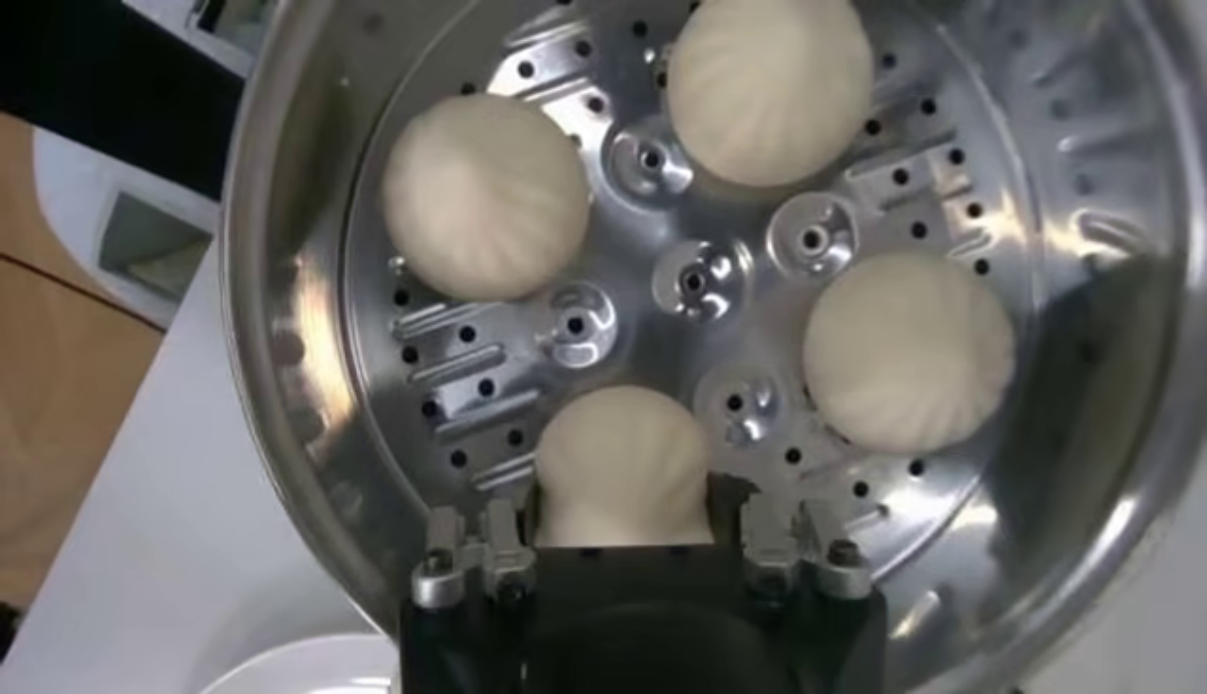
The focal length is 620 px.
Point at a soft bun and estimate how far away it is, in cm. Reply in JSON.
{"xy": [623, 468], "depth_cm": 22.6}
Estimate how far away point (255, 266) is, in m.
0.19
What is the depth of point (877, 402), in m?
0.22
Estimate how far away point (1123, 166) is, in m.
0.21
